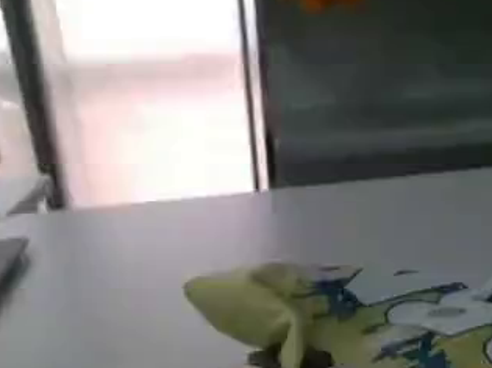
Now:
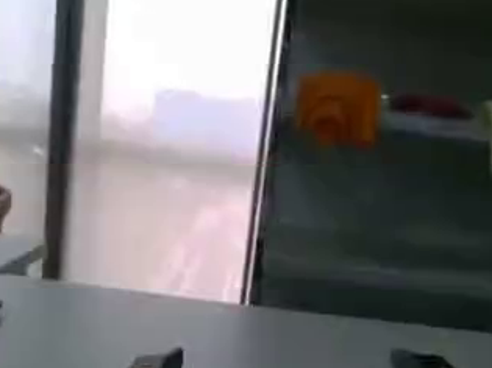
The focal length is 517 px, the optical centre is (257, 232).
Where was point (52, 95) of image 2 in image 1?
[8, 33]
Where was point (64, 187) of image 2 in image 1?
[48, 124]
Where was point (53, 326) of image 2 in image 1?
[87, 252]
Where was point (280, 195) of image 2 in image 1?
[273, 80]
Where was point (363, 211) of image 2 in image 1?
[362, 78]
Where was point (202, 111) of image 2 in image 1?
[169, 8]
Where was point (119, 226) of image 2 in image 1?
[114, 152]
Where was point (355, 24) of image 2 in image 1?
out of view
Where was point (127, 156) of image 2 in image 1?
[103, 76]
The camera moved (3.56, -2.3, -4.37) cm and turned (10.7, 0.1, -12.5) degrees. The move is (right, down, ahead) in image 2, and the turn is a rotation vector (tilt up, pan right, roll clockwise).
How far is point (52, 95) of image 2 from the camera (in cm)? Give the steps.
In image 1: (8, 33)
Lens distortion: small
With the camera's turn undone = (8, 33) rotated by (-10.7, -0.1, 12.5) degrees = (58, 91)
Shift in x = 58 - 52 = 6 px, too small to triangulate
Depth ~ 172.8 cm
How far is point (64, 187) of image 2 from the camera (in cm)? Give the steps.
In image 1: (48, 124)
Lens distortion: small
With the camera's turn undone = (48, 124) rotated by (-10.7, -0.1, 12.5) degrees = (70, 180)
Shift in y = 180 - 187 = -7 px, too small to triangulate
Depth ~ 178.3 cm
